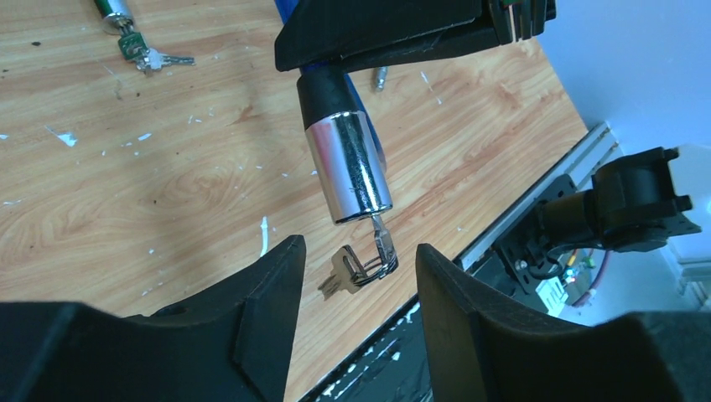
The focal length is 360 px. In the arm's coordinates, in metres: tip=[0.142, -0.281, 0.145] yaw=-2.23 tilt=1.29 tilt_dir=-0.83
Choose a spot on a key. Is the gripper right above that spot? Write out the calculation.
Key: pixel (384, 240)
Spot straight below the gripper: (360, 249)
Offset right in the image ~ 0.000 m
Offset up in the image ~ 0.000 m
Image right, in the arm's axes = (cos(yaw), sin(yaw)) = (cos(-2.23), sin(-2.23)) = (-0.612, -0.790)
Image up, in the arm's axes = (-sin(yaw), cos(yaw)) = (0.790, -0.612)
Move = offset right * image right + offset up * image up = 0.000 * (-0.612, -0.790) + 0.000 * (0.790, -0.612) = (0.000, 0.000) m
Target = tip + move = (0.142, -0.281) + (0.000, 0.000) = (0.142, -0.281) m
Distance to move = sqrt(0.000**2 + 0.000**2) = 0.000 m
Lined up (within 0.02 m)? 0.000 < 0.02, so yes
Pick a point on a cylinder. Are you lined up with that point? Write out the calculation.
Cylinder: pixel (348, 167)
Spot straight below the gripper: (360, 249)
Offset right in the image ~ -0.019 m
Offset up in the image ~ 0.022 m
Image right, in the arm's axes = (cos(yaw), sin(yaw)) = (cos(-2.23), sin(-2.23)) = (-0.612, -0.790)
Image up, in the arm's axes = (-sin(yaw), cos(yaw)) = (0.790, -0.612)
Move = offset right * image right + offset up * image up = -0.019 * (-0.612, -0.790) + 0.022 * (0.790, -0.612) = (0.029, 0.002) m
Target = tip + move = (0.142, -0.281) + (0.029, 0.002) = (0.171, -0.279) m
Distance to move = sqrt(0.029**2 + 0.002**2) = 0.029 m
Lined up (within 0.02 m)? 0.029 >= 0.02, so no
